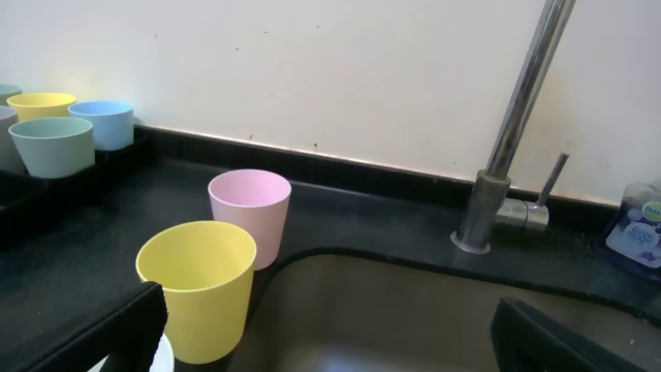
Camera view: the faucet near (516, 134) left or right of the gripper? right
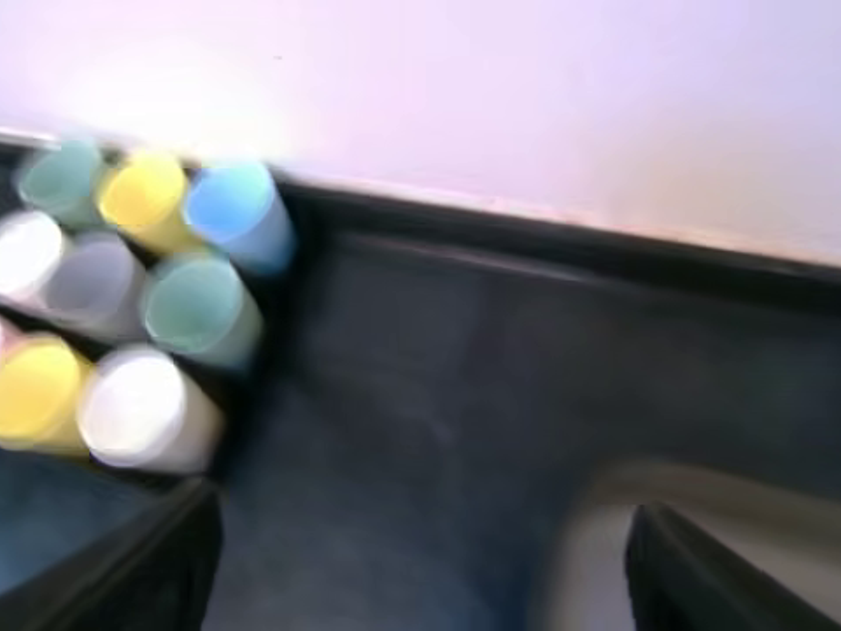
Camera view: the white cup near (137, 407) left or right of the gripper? left
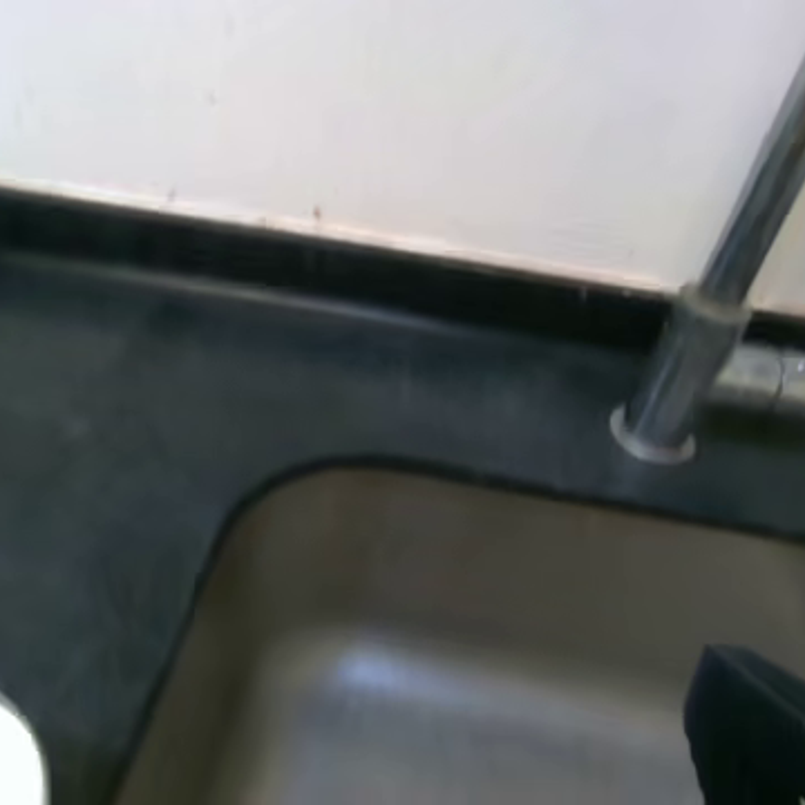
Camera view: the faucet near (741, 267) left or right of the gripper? right
